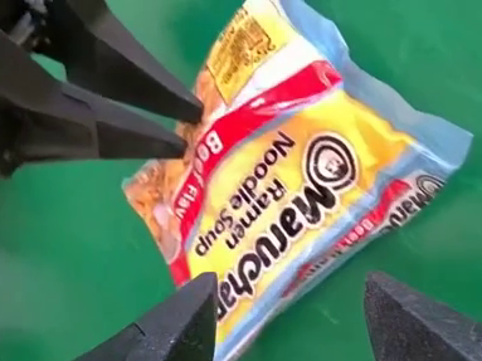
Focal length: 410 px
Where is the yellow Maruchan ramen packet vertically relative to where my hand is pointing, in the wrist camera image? 0.9 inches up
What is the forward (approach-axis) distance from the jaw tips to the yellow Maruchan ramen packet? About 2.4 inches
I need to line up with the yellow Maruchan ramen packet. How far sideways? 0.4 inches right
